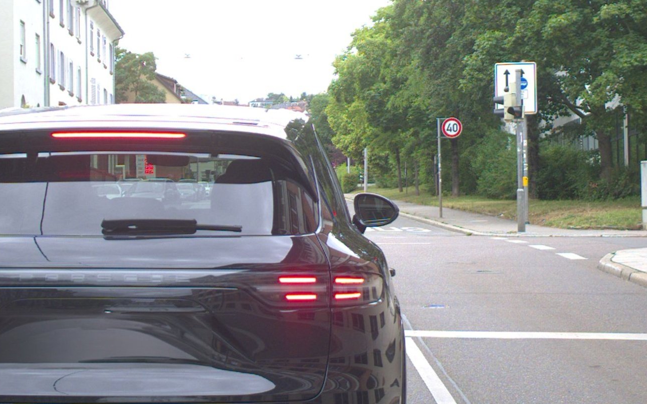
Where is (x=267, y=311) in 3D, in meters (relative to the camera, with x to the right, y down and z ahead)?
(-0.18, 0.34, 5.43)

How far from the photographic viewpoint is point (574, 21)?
4033cm

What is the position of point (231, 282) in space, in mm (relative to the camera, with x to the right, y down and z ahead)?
(-289, 252, 5354)

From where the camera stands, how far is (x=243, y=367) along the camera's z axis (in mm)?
5446

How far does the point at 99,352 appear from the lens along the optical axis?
17.4 feet

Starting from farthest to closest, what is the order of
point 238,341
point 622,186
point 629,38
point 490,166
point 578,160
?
point 490,166
point 578,160
point 622,186
point 629,38
point 238,341

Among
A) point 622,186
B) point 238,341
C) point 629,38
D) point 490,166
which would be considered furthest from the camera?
point 490,166

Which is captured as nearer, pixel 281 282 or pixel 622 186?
pixel 281 282

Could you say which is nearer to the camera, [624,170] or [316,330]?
[316,330]

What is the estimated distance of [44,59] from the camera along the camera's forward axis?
237 ft

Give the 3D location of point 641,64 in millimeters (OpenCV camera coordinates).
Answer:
(7433, -3196, 40008)

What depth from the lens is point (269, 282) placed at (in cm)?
532

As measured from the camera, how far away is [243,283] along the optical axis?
5381 millimetres

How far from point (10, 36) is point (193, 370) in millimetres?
64439

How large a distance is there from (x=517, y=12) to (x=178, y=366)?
39.2 meters

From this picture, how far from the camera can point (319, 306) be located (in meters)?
5.50

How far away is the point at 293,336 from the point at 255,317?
0.13 m

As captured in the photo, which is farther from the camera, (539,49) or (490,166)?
(490,166)

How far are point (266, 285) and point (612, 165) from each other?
49466 mm

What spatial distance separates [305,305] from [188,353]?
1.32 feet

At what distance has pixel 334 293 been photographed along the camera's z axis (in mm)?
5511

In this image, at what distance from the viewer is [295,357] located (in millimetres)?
5341

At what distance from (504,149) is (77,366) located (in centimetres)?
6718
